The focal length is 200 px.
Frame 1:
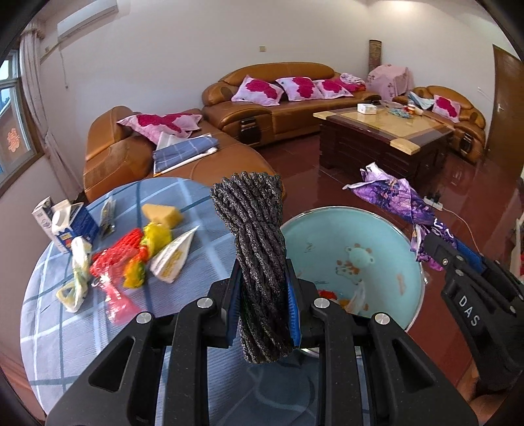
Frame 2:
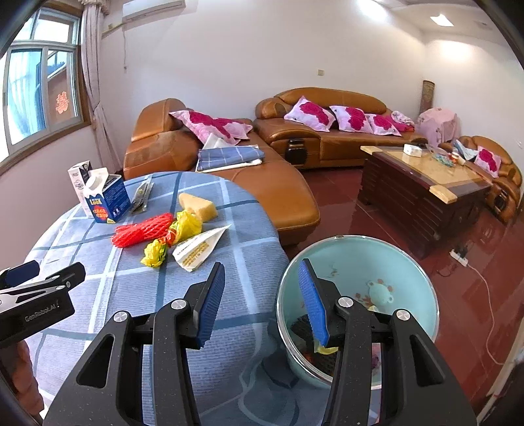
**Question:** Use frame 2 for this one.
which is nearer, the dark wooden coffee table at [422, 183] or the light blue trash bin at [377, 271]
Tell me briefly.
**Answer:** The closer one is the light blue trash bin.

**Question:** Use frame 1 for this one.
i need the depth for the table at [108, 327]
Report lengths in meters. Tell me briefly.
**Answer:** About 0.177 m from the camera.

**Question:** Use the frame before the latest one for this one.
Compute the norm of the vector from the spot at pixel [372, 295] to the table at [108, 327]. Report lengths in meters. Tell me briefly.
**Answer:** roughly 0.425 m

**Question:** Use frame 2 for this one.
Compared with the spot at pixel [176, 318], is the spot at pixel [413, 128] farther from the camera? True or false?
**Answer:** true

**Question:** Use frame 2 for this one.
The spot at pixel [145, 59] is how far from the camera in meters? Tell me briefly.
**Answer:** Looks like 1.636 m.

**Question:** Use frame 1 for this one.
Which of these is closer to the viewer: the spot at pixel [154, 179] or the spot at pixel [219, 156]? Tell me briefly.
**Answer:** The closer one is the spot at pixel [154, 179].

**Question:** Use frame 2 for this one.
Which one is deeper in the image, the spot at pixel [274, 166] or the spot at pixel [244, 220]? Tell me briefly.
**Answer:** Looks like the spot at pixel [274, 166].

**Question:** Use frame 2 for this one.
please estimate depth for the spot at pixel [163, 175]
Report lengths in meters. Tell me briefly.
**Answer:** Estimated at 0.488 m.

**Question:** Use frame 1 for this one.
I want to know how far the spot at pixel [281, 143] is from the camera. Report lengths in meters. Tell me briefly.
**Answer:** Estimated at 2.011 m.

